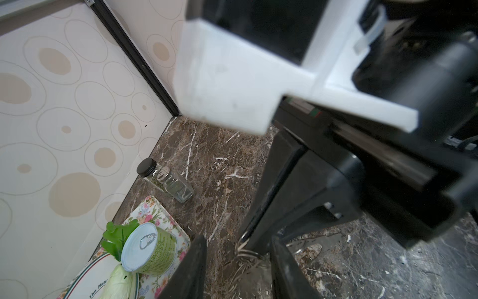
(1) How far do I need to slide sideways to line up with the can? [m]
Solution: 0.147 m to the left
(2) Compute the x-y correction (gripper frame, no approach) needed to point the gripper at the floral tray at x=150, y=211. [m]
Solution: 0.217 m to the left and 0.234 m down
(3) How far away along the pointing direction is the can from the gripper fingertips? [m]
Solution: 0.126 m
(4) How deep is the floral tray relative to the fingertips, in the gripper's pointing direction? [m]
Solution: 0.257 m
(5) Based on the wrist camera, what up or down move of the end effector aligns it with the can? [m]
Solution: 0.186 m down
